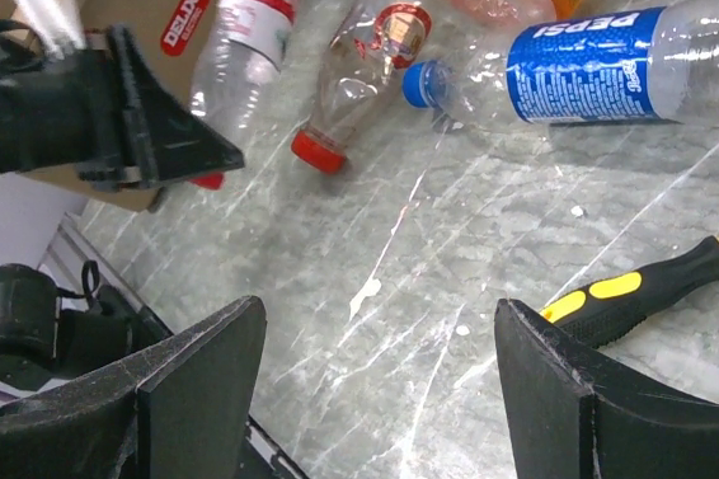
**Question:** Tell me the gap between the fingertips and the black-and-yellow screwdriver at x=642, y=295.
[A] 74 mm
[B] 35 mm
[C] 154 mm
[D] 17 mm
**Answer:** C

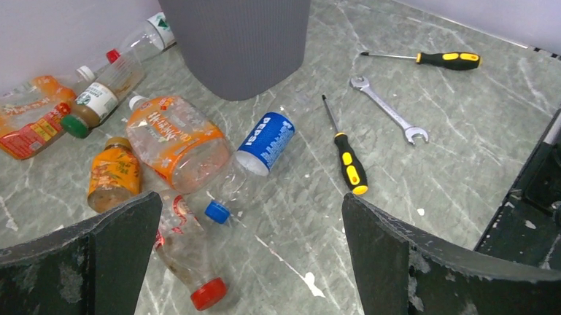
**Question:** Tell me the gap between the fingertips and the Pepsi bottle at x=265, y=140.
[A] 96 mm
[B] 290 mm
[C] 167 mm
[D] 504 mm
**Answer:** B

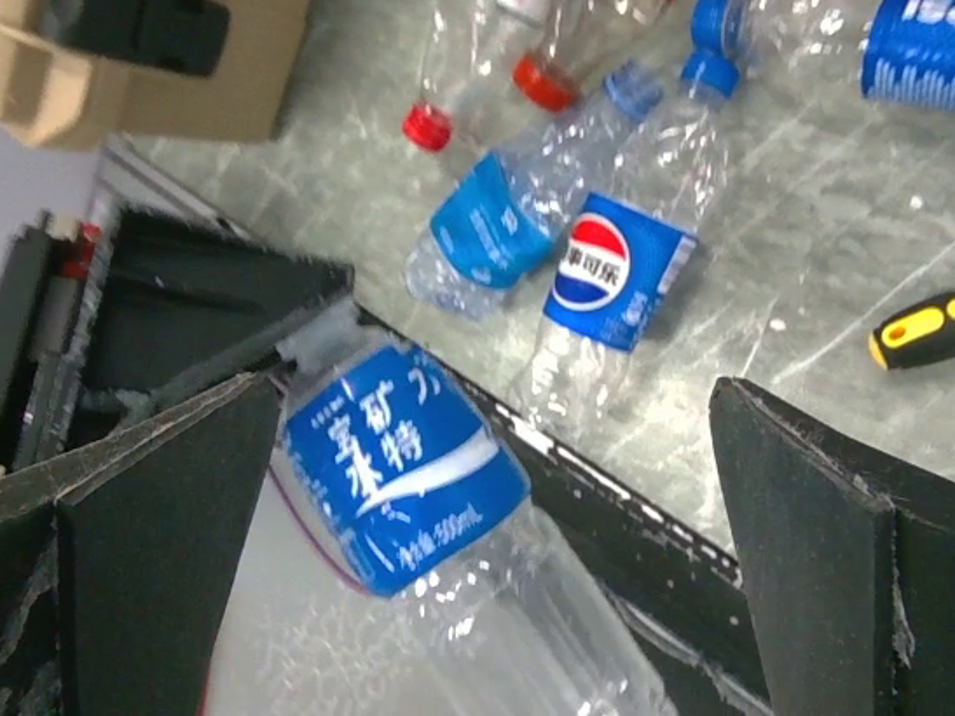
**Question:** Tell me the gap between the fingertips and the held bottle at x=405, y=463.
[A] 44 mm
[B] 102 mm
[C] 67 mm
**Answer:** B

